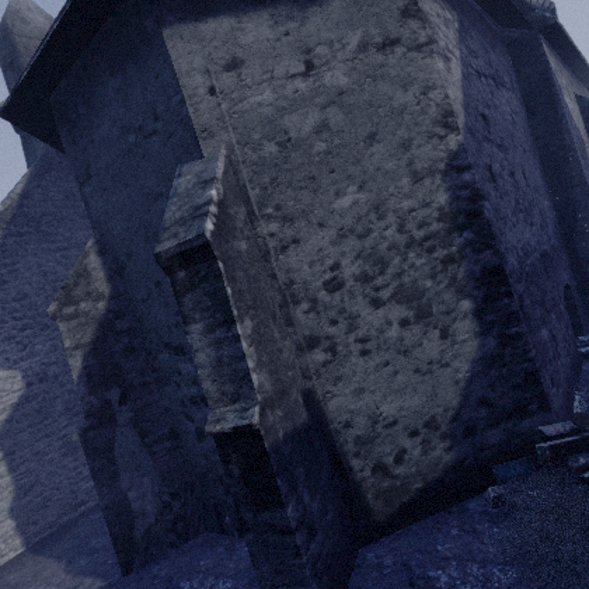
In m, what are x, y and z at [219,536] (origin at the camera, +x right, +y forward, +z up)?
(-1.15, 6.92, -3.70)

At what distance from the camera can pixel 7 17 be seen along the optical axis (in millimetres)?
11351

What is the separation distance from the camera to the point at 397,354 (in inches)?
223

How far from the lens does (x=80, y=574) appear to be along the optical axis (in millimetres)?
7187

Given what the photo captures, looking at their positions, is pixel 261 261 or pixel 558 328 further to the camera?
pixel 558 328

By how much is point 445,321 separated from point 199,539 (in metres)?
5.02

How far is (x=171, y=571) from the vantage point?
639 cm

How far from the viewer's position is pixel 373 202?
18.5 ft

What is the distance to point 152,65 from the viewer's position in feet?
18.0

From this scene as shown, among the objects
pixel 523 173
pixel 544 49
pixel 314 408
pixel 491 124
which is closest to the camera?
pixel 314 408

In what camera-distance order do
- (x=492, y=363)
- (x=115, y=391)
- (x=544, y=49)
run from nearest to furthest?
(x=492, y=363)
(x=115, y=391)
(x=544, y=49)

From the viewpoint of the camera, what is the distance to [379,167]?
5.67m

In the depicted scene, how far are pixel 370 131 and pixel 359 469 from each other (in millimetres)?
4221

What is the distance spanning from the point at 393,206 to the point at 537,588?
4.14m

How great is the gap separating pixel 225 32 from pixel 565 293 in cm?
878

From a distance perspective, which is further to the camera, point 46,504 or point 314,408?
point 46,504

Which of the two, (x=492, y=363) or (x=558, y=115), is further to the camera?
(x=558, y=115)

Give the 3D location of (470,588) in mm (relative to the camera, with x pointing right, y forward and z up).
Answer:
(1696, 4381, -2834)

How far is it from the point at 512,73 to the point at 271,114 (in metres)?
7.45

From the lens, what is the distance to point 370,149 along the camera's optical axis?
5663mm

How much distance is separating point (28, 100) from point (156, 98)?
2718 millimetres

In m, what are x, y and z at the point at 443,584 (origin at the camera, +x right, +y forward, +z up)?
(1.49, 4.54, -2.90)

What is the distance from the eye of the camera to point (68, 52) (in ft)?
20.0
